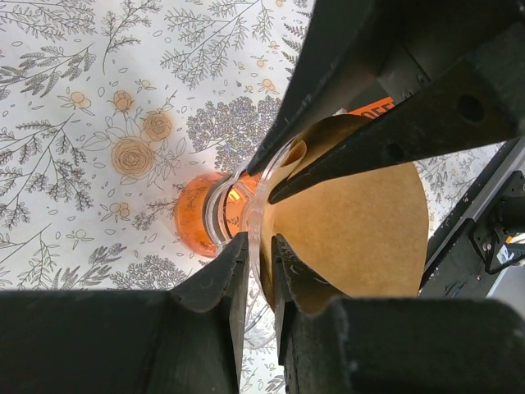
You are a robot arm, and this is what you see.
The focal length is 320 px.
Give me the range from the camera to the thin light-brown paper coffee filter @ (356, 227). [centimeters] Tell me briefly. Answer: Depth: 18.1 centimetres.
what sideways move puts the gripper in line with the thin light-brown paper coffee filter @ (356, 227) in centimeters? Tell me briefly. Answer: Close to 5.4 centimetres to the right.
